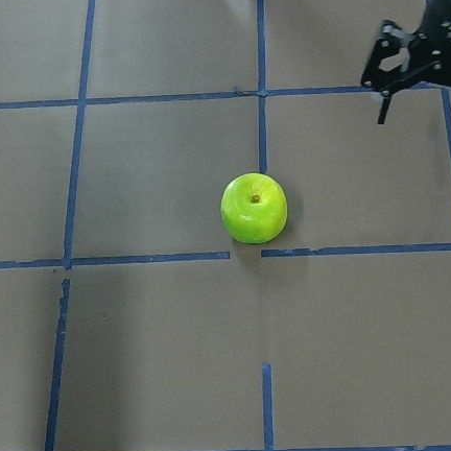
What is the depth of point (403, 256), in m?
0.874
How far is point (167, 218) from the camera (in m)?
0.911
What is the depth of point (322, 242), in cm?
88.8
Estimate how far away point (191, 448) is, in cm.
79.2
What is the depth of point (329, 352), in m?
0.829
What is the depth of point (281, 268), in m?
0.873
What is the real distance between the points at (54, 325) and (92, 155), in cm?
23.6
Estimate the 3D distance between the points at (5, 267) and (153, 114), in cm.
28.1
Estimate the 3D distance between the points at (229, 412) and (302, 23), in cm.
56.4
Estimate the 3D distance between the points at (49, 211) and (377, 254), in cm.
41.4
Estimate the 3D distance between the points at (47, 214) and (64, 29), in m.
0.301
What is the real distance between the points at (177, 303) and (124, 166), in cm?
20.5
